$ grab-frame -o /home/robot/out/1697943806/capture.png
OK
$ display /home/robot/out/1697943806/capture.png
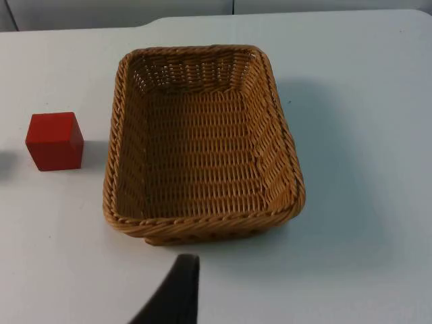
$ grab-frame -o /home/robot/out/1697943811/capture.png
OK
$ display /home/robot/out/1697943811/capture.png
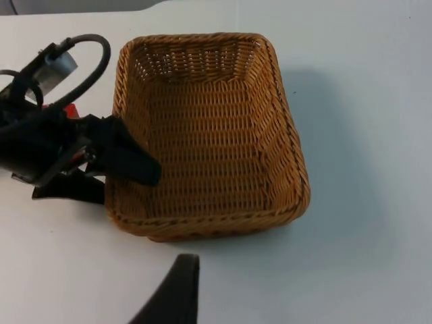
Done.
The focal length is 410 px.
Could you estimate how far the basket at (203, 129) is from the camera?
Close to 544 mm.
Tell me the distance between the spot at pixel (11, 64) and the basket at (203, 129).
Looks like 322 mm.
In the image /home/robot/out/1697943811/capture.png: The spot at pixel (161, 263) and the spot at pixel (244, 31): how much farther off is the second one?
Around 249 mm, I think.
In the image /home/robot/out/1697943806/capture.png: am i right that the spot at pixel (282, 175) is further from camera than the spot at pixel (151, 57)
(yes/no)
no
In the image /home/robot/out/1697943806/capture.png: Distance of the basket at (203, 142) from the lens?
It's 547 mm away.
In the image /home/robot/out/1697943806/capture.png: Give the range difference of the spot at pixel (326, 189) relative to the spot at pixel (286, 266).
66 mm behind.
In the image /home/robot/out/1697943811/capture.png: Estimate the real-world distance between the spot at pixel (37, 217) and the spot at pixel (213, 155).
It comes to 215 mm.
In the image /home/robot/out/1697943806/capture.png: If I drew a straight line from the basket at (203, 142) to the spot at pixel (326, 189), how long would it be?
Roughly 169 mm.
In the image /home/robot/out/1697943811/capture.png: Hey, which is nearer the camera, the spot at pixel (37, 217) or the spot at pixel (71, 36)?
Pretty sure it's the spot at pixel (37, 217).
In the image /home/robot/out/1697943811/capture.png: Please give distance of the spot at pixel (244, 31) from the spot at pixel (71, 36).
approx 280 mm
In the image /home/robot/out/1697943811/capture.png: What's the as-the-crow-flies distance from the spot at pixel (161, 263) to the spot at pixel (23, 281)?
138 mm or so.
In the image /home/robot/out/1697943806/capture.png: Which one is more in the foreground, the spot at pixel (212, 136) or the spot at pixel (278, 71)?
That would be the spot at pixel (212, 136).
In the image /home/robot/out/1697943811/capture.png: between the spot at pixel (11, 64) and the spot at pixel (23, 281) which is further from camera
That's the spot at pixel (11, 64).
